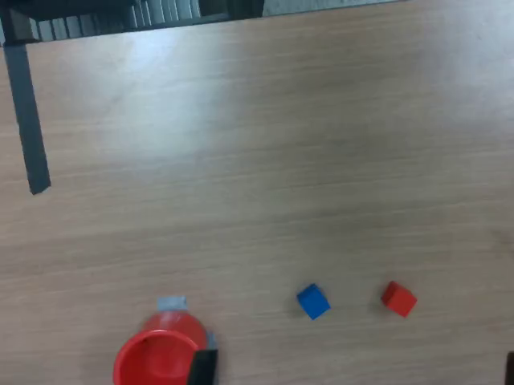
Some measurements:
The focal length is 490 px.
**For a person standing where the camera is and facing the same way, which hand, left or right, is nearer to the red plastic cup?
Options: right | left**
left

**Packing a shelf left to right in the order shown in the photo, does the red plastic cup go in before or after the small dark blue cube at <313, 301>?
Options: after | before**
before

**Suppose the red cube at <397, 297> gets bumped rightward in the photo. Does that move it toward the centre?
Options: yes | no**
no

**If the arm picks up objects in order from the left of the image to the right, which does it grab first, the red cube at <397, 297> or the small dark blue cube at <313, 301>?
Options: the small dark blue cube | the red cube**
the small dark blue cube

